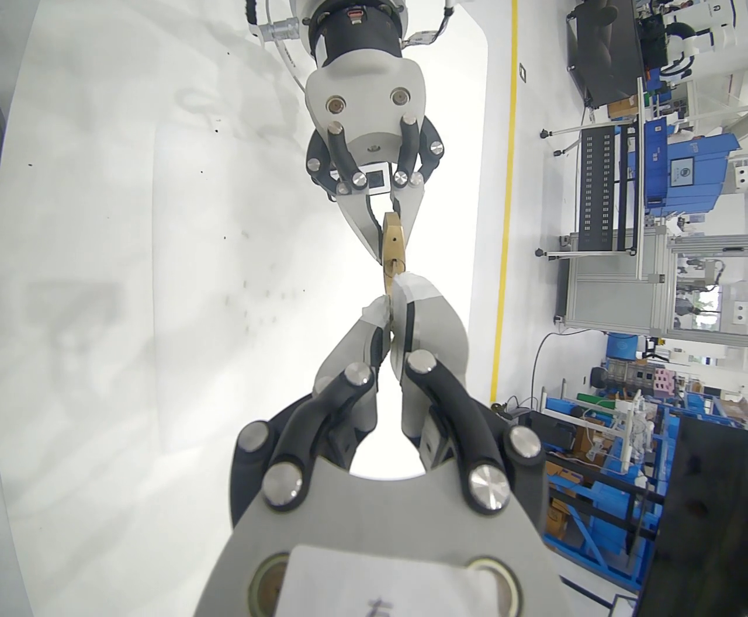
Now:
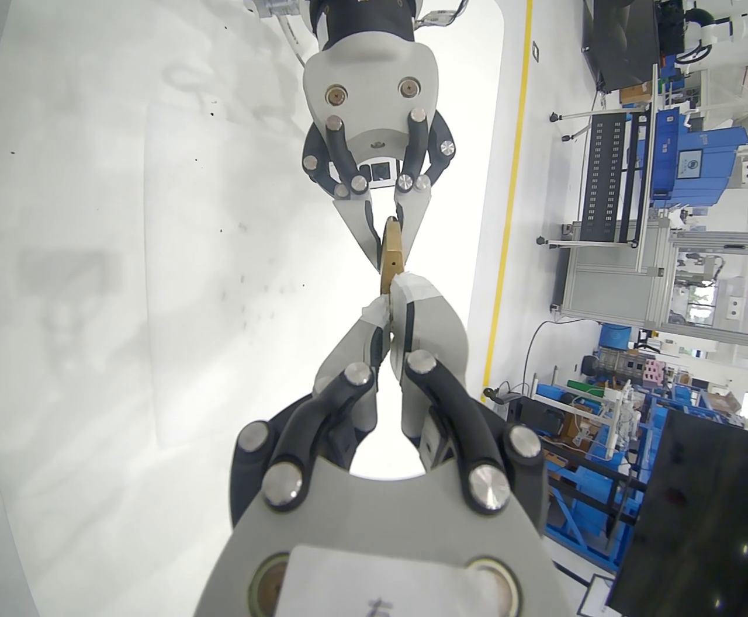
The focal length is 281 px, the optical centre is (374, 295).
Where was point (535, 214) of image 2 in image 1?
[532, 227]
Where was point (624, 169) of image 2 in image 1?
[617, 180]
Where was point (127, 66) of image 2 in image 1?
[139, 90]
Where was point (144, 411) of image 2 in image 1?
[150, 419]
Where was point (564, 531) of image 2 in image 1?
[583, 551]
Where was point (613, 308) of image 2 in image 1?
[617, 317]
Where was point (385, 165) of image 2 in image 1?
[379, 173]
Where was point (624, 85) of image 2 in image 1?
[611, 99]
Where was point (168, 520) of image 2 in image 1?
[172, 535]
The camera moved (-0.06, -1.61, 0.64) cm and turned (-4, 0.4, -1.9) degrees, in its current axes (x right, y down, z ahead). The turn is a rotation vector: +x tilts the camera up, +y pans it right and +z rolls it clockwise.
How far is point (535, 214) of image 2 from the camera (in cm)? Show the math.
Match in image 1: (532, 227)
Lens distortion: small
Corrected for the turn = (532, 227) rotated by (4, -0.4, 1.9) degrees = (535, 212)
Shift in y = 212 − 214 = -2 px, too small to triangulate
Depth ≈ 233.6 cm
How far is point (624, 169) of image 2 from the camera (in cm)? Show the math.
Match in image 1: (617, 180)
Lens distortion: too large to triangulate
Depth ≈ 200.8 cm
